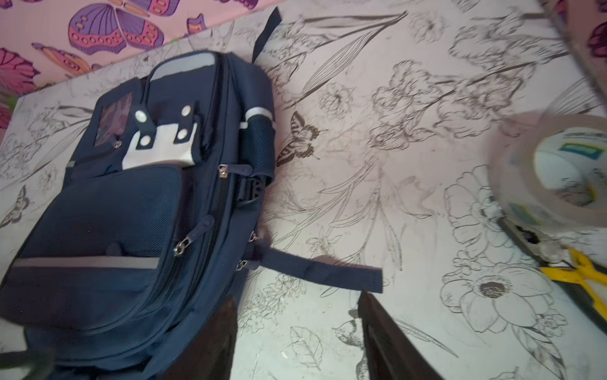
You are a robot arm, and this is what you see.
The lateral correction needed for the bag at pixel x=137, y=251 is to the left.
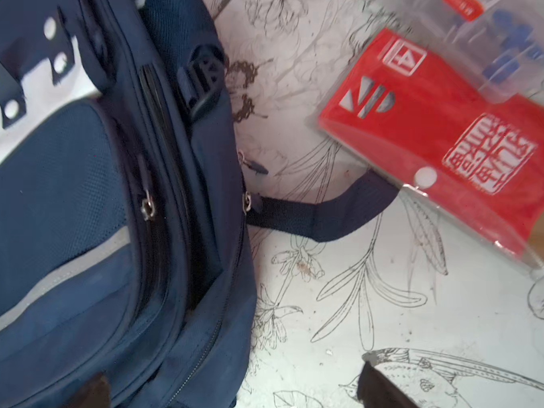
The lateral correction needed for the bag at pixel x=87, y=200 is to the left.
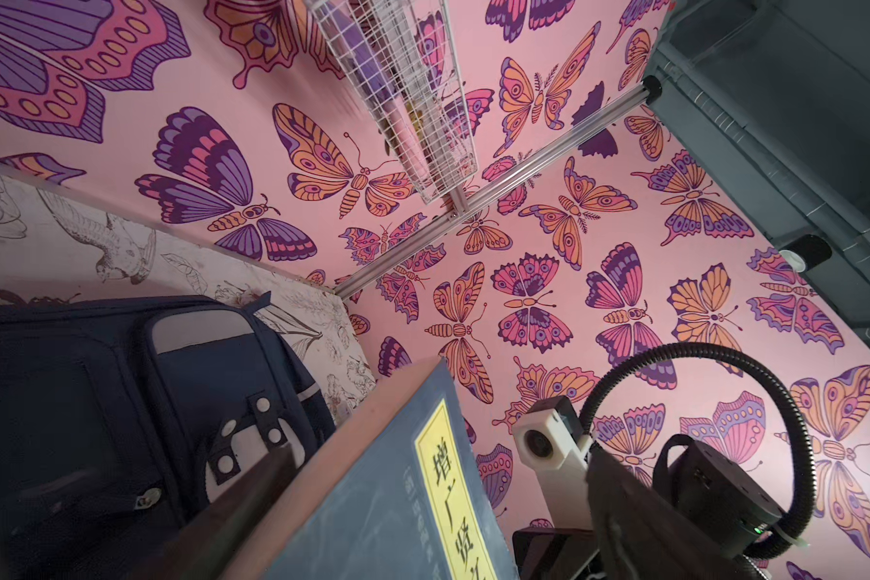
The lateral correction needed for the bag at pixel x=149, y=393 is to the left.
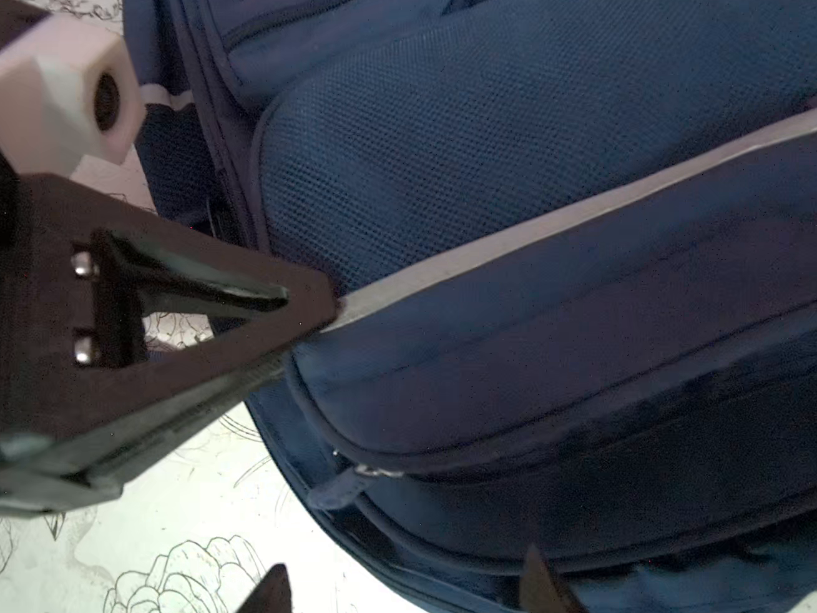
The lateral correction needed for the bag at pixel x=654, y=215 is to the right.
